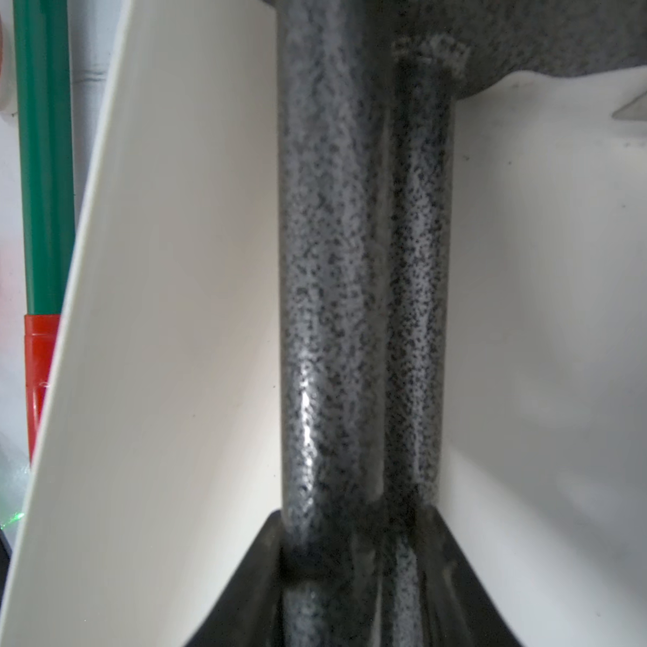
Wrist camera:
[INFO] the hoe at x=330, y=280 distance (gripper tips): 0.067 m
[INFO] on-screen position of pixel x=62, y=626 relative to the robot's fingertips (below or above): below
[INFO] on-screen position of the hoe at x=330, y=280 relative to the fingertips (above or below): above
